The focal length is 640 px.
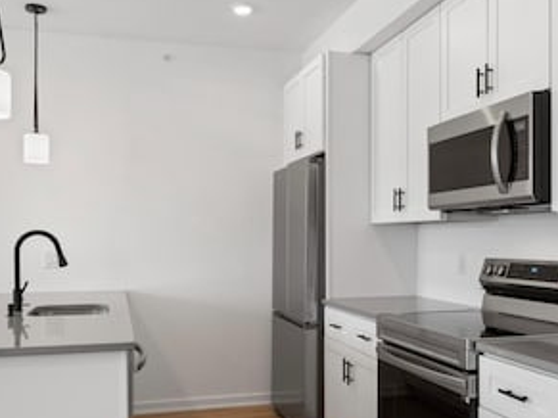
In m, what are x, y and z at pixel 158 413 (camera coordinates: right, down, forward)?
(-0.86, 1.45, 4.49)

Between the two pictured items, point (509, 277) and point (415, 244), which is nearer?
point (509, 277)

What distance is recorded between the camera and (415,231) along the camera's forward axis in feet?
12.9

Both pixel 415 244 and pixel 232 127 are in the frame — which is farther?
pixel 232 127

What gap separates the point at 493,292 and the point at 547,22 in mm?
1225

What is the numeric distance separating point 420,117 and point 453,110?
0.32 meters

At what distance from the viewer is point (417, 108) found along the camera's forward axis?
10.8 ft

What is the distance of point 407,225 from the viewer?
3.91 m

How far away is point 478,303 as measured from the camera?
10.7 ft

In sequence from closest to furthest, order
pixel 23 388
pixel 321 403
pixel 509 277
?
pixel 23 388, pixel 509 277, pixel 321 403

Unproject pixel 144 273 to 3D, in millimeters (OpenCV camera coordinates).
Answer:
(-954, 462, 4548)

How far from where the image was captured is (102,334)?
2.28 meters

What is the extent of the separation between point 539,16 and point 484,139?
1.65 feet

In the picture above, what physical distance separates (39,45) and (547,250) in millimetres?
3515

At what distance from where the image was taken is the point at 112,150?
14.9 feet

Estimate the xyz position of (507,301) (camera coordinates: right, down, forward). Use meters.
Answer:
(1.02, 0.42, 2.82)

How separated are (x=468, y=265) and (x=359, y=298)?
704 millimetres

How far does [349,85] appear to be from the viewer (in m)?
3.86

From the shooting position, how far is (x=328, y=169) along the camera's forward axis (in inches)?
149

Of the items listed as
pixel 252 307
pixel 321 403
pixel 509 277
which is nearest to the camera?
pixel 509 277

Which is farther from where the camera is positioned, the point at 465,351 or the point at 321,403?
the point at 321,403

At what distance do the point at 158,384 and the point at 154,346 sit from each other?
278mm

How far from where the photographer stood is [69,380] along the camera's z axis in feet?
6.94
